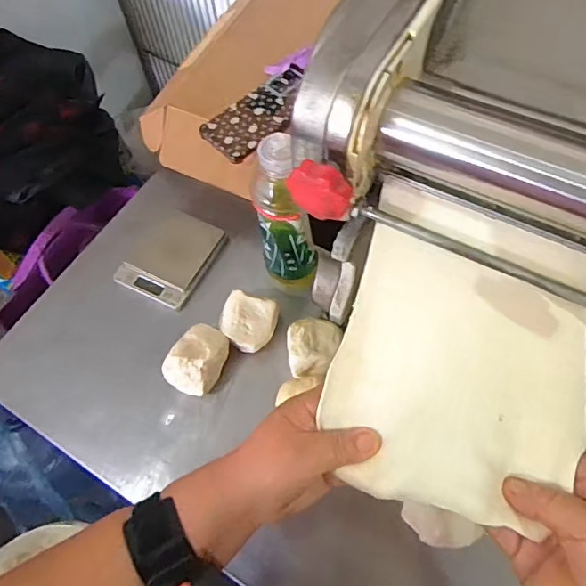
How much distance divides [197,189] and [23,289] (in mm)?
327

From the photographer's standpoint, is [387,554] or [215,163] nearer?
[215,163]

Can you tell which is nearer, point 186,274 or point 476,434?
point 476,434

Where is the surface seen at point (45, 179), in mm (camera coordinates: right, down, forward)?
(-445, -208, 905)

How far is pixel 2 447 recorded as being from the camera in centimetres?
97.1

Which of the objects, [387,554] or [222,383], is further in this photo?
[387,554]

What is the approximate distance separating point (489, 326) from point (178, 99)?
595mm

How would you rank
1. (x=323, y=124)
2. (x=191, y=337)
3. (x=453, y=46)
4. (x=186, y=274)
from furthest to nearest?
(x=186, y=274), (x=191, y=337), (x=453, y=46), (x=323, y=124)

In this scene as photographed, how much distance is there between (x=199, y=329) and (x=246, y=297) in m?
0.07

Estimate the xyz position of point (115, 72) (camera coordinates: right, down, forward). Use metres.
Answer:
(-0.439, -0.549, 1.225)

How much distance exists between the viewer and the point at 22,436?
3.172 feet

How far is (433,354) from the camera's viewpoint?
0.36m

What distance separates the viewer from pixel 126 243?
68.6 cm

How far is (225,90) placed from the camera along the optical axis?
0.81 m

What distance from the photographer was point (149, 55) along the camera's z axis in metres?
1.28

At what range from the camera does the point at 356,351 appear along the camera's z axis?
372 millimetres

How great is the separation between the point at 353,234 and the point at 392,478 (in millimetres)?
214

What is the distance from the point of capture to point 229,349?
0.60m

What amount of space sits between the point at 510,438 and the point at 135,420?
0.43 metres

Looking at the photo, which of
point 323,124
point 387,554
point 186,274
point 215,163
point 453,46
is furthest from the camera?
point 387,554

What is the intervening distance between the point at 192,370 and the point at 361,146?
1.092ft

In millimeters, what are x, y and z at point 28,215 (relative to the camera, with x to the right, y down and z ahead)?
(-470, -142, 897)

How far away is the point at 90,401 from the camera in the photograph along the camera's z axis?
0.61 meters
